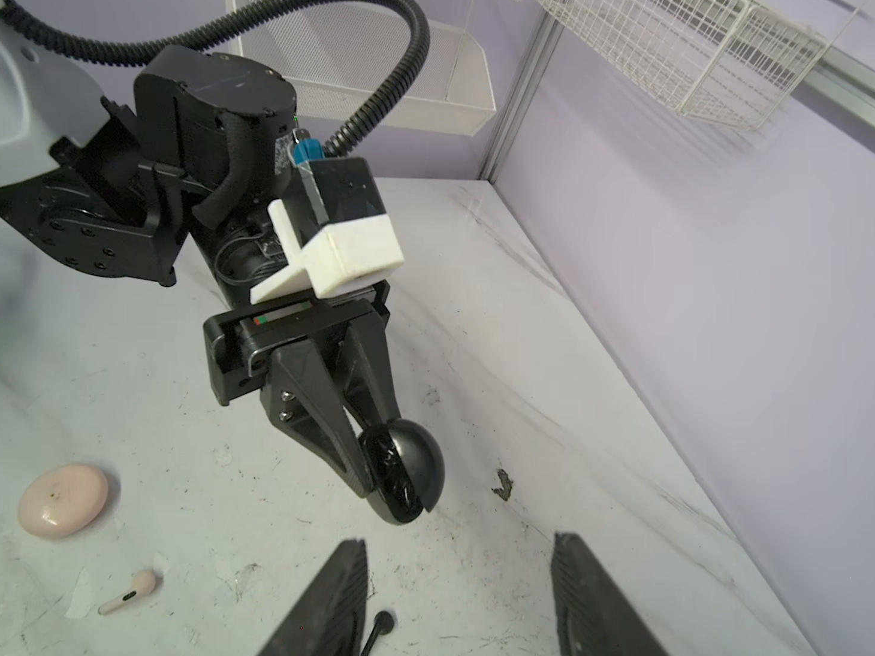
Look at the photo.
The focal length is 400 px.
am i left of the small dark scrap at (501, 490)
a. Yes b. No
a
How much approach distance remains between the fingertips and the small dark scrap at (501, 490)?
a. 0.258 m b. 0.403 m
a
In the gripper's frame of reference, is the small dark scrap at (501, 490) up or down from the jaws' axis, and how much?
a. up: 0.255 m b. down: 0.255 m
b
